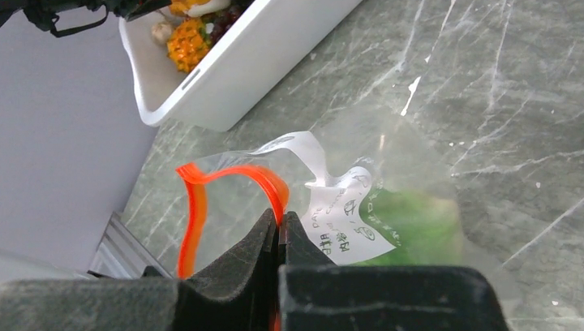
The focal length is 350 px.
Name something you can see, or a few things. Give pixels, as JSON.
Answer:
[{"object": "white label", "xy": [341, 217]}, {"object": "lettuce", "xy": [418, 225]}, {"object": "orange-red zipper", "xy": [191, 217]}]

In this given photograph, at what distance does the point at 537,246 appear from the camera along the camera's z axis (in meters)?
0.324

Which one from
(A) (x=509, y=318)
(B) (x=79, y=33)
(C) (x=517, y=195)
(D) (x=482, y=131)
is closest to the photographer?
(A) (x=509, y=318)

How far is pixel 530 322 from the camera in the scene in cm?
31.2

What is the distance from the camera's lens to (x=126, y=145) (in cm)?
74.2

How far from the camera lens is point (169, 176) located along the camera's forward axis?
0.690 meters

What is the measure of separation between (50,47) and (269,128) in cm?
39.8

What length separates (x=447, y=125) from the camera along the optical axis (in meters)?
0.403

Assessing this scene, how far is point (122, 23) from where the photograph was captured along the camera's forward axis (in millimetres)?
638

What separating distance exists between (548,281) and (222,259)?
34.3cm

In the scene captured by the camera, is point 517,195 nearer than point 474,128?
Yes

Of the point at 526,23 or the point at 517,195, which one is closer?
the point at 517,195

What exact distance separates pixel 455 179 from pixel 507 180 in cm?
4.9

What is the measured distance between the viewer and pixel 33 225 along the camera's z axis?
0.663m

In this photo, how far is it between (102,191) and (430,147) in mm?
653

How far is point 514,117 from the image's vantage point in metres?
0.364

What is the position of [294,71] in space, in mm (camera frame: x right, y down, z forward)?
(5, -148, 562)

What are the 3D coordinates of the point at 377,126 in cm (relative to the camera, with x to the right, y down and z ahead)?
(11.0, -5.0, 45.2)
